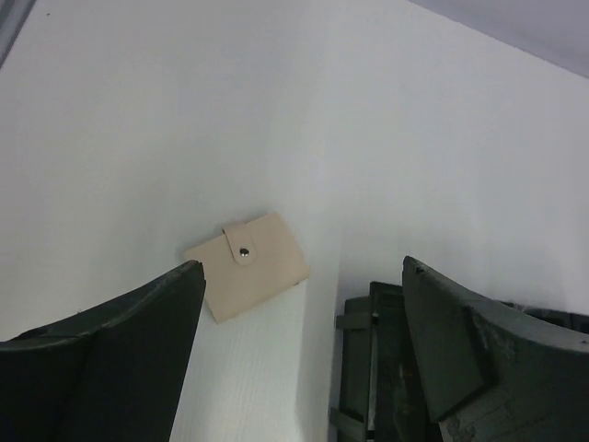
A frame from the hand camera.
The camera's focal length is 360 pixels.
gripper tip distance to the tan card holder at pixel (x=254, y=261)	214mm.
